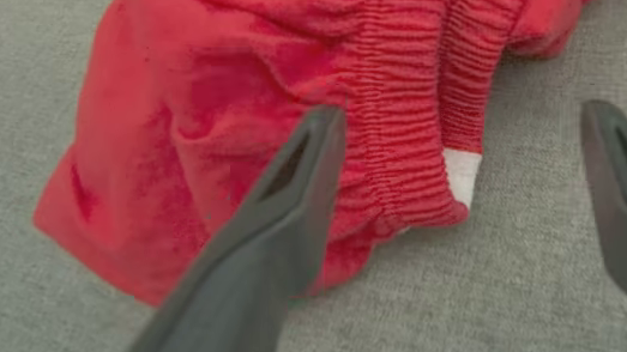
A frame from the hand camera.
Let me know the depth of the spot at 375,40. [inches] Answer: 5.2 inches
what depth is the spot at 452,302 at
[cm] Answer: 15.2 centimeters
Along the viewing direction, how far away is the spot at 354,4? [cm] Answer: 13.2 centimeters
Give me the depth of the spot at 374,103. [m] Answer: 0.137 meters
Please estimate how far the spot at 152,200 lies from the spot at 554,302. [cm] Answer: 10.0 centimeters
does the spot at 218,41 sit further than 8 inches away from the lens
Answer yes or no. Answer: No
